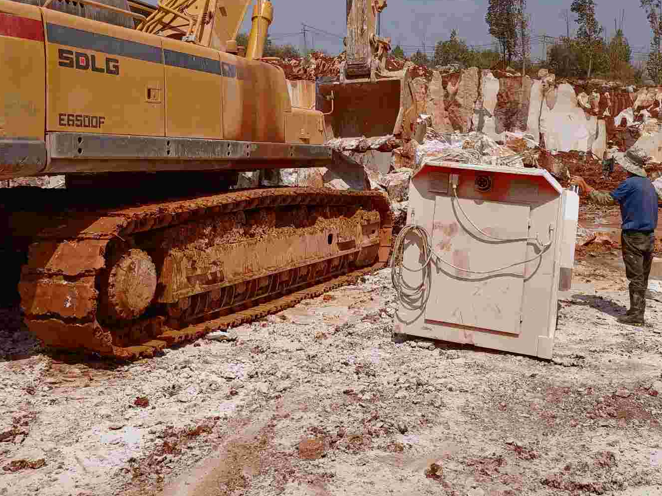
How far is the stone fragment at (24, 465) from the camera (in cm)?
377.7
